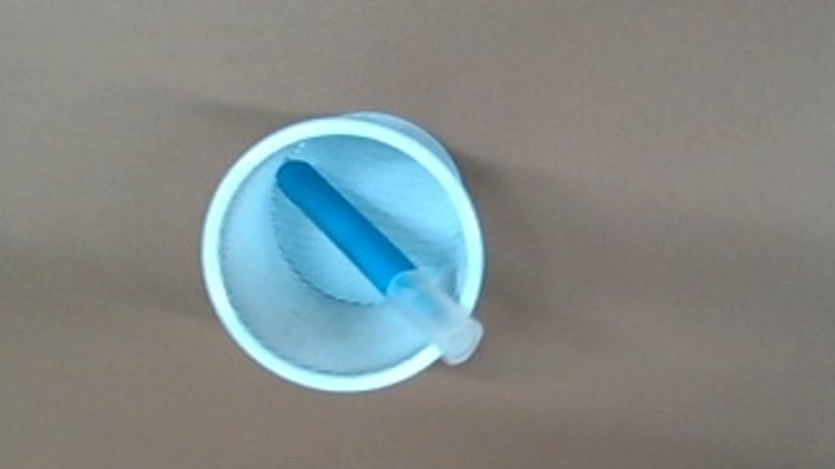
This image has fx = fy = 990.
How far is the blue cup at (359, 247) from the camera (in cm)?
32.3
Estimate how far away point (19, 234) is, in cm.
41.1
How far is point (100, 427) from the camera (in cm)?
43.2
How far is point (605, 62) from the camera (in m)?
0.396
